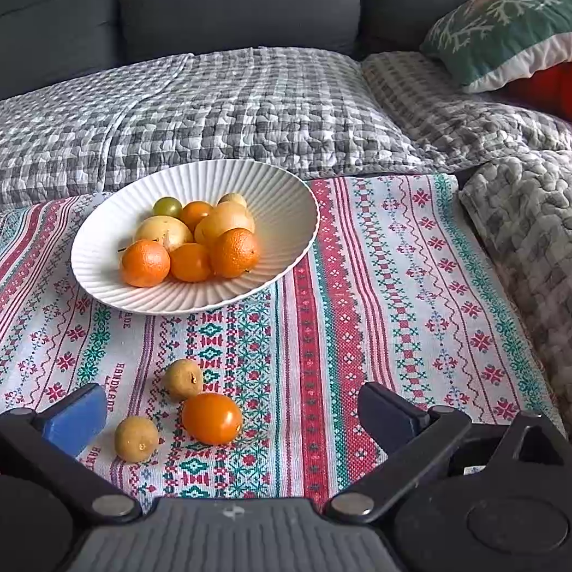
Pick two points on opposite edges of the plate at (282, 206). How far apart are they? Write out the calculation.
Physical size ≈ 20.6 cm
Opposite edges: (72, 269), (317, 204)
Apparent size = √((317 - 72)² + (269 - 204)²) = 253 px
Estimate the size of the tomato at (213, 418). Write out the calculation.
Physical size ≈ 3.6 cm
Opposite edges: (181, 418), (242, 418)
Apparent size = 242 - 181 = 61 px
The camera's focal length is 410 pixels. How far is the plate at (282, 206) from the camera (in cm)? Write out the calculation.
Distance from the camera = focal length · physical size / apparent size = 410 · 20.6 / 253 = 33.4 cm
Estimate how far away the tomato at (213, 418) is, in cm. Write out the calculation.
Distance from the camera = focal length · physical size / apparent size = 410 · 3.6 / 61 = 24.2 cm
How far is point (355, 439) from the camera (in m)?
0.212
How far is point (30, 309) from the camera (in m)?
0.331
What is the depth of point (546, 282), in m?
0.245
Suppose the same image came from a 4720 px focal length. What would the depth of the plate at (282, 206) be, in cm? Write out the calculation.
Distance from the camera = focal length · physical size / apparent size = 4720 · 20.6 / 253 = 384.3 cm
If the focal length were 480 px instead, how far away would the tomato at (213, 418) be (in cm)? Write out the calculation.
Distance from the camera = focal length · physical size / apparent size = 480 · 3.6 / 61 = 28.3 cm
